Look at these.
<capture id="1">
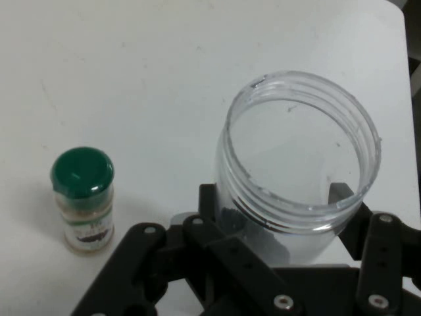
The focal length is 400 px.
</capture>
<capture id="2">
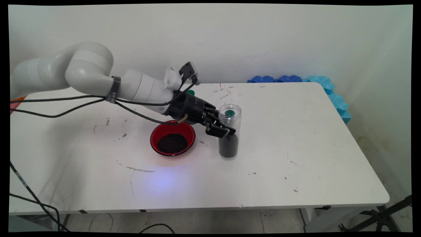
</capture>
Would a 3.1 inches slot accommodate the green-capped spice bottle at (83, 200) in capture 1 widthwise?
Yes.
